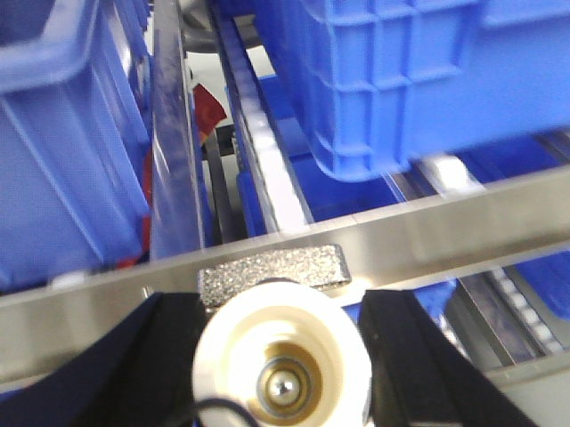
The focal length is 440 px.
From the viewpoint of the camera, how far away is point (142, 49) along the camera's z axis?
58.5 centimetres

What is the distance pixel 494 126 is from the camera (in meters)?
0.381

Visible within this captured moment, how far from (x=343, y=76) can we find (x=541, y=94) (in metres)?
0.176

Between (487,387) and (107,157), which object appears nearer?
(487,387)

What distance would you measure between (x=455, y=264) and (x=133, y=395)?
320 mm

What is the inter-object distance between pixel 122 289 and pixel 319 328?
0.688 feet

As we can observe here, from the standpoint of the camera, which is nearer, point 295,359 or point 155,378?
point 155,378

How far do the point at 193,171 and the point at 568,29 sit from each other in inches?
12.21

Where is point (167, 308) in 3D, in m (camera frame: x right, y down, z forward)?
(-0.025, 0.026, 0.101)

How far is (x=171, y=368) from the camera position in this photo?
84mm

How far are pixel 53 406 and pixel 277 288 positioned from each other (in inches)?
2.07

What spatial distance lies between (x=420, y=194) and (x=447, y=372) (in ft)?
1.025

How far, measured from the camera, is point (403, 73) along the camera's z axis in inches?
12.67

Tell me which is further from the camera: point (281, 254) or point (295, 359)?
point (281, 254)

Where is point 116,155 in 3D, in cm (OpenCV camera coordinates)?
(-10.7, -2.6, 29.7)

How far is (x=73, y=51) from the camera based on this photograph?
0.733 ft

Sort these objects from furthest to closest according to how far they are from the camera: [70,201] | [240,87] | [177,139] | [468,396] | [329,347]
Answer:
[240,87], [177,139], [70,201], [329,347], [468,396]

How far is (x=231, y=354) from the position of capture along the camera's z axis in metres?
0.096

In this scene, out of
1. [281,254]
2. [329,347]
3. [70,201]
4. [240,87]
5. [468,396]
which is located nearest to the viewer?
[468,396]

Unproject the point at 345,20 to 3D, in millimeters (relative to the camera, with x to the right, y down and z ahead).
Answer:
(45, -111, 283)

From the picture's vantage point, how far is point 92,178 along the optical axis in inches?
11.13

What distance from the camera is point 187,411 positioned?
8.4 cm

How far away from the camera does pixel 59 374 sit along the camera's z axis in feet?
0.244
